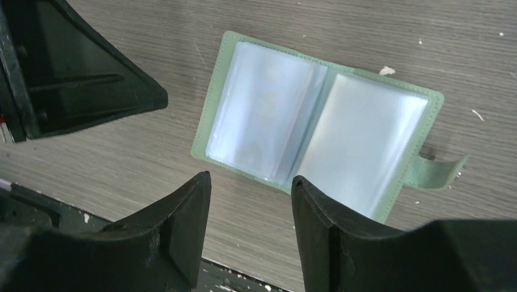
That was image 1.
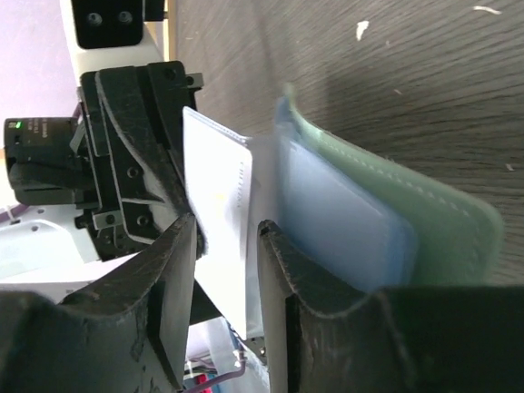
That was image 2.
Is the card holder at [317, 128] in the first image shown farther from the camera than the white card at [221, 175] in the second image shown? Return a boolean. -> True
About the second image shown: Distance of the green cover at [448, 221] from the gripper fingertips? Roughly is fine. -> Approximately 81 millimeters
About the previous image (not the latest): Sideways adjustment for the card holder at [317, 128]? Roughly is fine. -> Right: 47 millimeters
